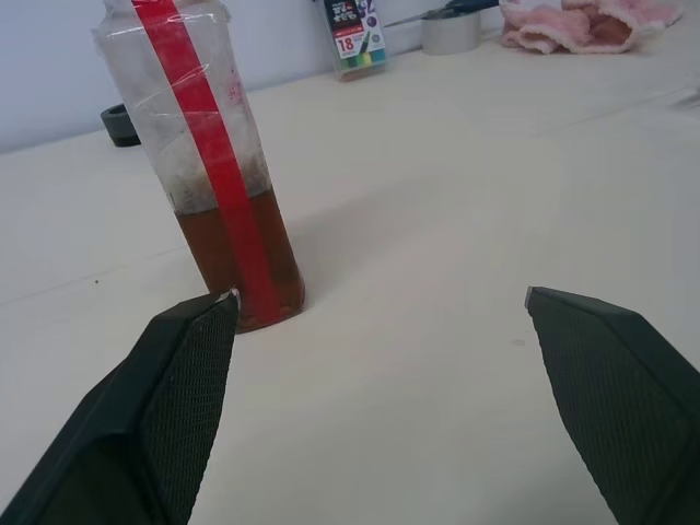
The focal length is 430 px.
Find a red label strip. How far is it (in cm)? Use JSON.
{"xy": [159, 15], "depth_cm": 13.8}
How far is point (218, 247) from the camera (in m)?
0.18
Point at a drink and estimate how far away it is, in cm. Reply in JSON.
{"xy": [205, 230], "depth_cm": 17.6}
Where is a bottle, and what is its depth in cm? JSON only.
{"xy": [166, 49], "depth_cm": 14.3}
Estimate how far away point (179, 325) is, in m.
0.07
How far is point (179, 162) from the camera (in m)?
0.16
